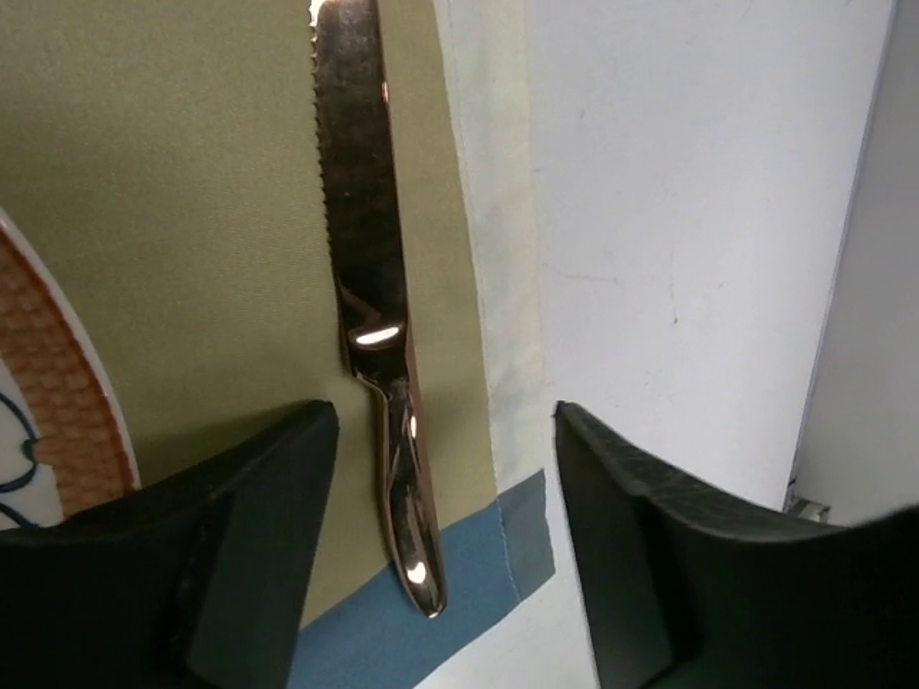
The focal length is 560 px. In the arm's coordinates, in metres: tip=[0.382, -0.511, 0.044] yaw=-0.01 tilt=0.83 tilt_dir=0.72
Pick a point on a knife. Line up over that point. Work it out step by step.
Knife: at (352, 92)
Spot straight below the gripper: (418, 400)
Offset right in the picture ~ -0.016 m
Offset up in the picture ~ 0.078 m
Picture right, in the arm's axes = (cos(yaw), sin(yaw)) = (cos(-0.01), sin(-0.01)) = (1.000, -0.010)
Picture up, in the arm's axes = (-sin(yaw), cos(yaw)) = (0.010, 1.000)
Move = offset right * picture right + offset up * picture up = -0.016 * (1.000, -0.010) + 0.078 * (0.010, 1.000) = (-0.015, 0.078) m
Goal = tip + move = (0.382, -0.511) + (-0.015, 0.078) = (0.367, -0.433) m
Distance to move = sqrt((-0.015)**2 + 0.078**2) = 0.079 m
Lined up before moving (within 0.02 m)? 0.079 >= 0.02, so no
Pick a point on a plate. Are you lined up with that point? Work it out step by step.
Plate: at (68, 462)
Spot straight below the gripper: (418, 400)
Offset right in the picture ~ -0.080 m
Offset up in the picture ~ 0.024 m (as if seen from straight overhead; perspective puts the point's pixel below the landing spot)
Picture right, in the arm's axes = (cos(yaw), sin(yaw)) = (cos(-0.01), sin(-0.01)) = (1.000, -0.010)
Picture up, in the arm's axes = (-sin(yaw), cos(yaw)) = (0.010, 1.000)
Move = offset right * picture right + offset up * picture up = -0.080 * (1.000, -0.010) + 0.024 * (0.010, 1.000) = (-0.080, 0.025) m
Goal = tip + move = (0.382, -0.511) + (-0.080, 0.025) = (0.302, -0.486) m
Distance to move = sqrt((-0.080)**2 + 0.025**2) = 0.084 m
Lined up (within 0.02 m)? 0.084 >= 0.02, so no
